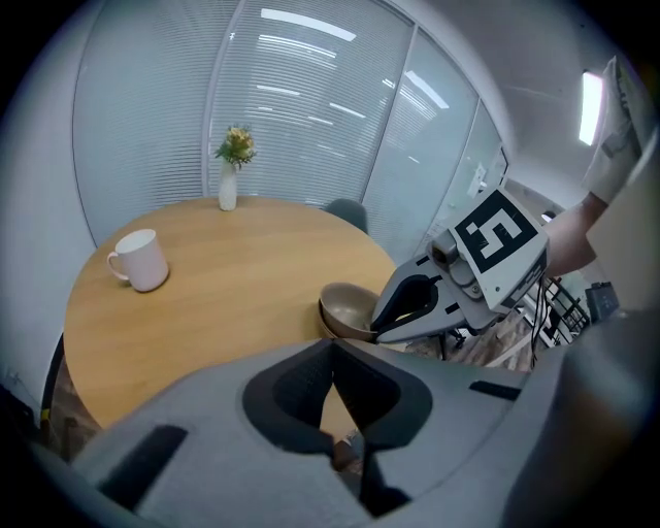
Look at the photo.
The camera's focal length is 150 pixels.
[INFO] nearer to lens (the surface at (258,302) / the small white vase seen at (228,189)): surface at (258,302)
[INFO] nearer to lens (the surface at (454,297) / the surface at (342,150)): surface at (454,297)
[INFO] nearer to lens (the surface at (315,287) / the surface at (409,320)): surface at (409,320)
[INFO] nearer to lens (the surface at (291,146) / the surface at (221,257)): surface at (221,257)
